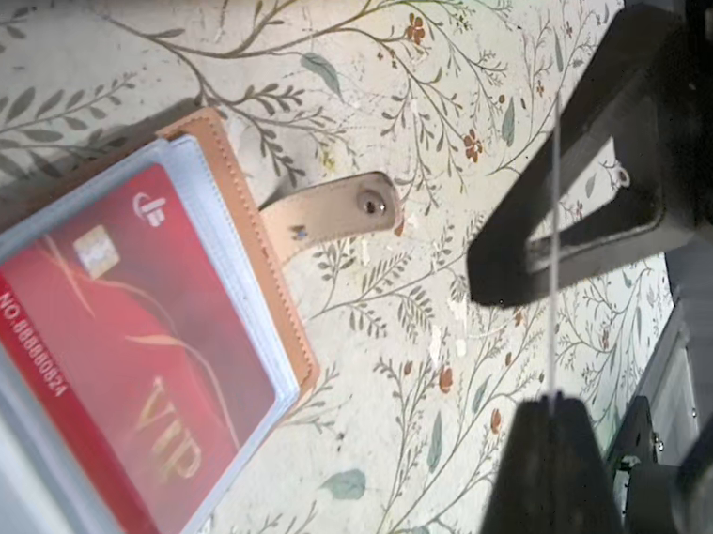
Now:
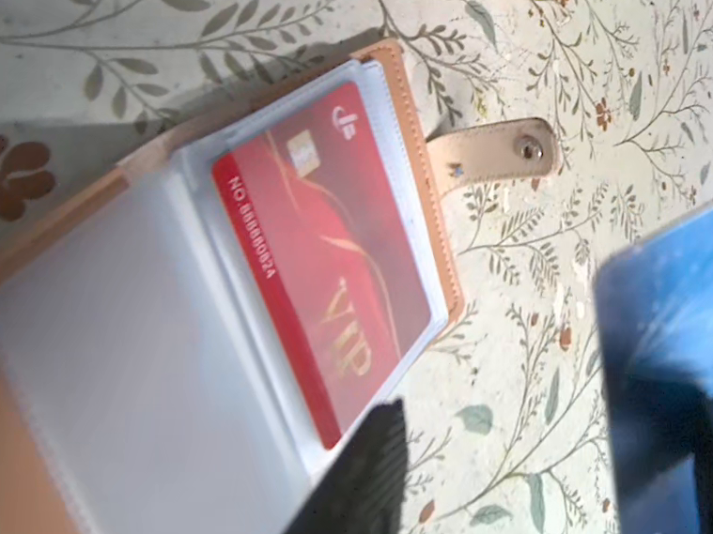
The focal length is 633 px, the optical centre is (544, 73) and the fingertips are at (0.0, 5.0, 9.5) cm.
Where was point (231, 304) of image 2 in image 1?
[11, 433]
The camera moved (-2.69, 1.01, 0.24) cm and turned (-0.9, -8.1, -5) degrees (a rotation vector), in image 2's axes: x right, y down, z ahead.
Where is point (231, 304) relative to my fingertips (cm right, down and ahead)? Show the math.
In image 1: (11, 433)
Lens distortion: small
Corrected for the turn = (11, 433) rotated by (0.9, 8.1, 5) degrees = (127, 346)
Disparity in x = 127 - 231 = -104 px
Pixels from centre = 127 - 544 = -417 px
Depth = (focal length · move right - pixels from centre · move ahead) / disparity = (633 · (-2.69) - (-417) · 0.24) / (-104) = (-1702.77 - (-100.08)) / (-104) = -1602.69 / (-104) = 15.4 cm
Right of the camera ≈ -7.6 cm
Down from the camera ≈ 5.3 cm
From the fingertips = (right, down, depth) - fingertips = (-7.6, 5.3, 15.4) - (0.0, 5.0, 9.5) = (-7.6, 0.3, 5.9) cm
Between the fingers? no
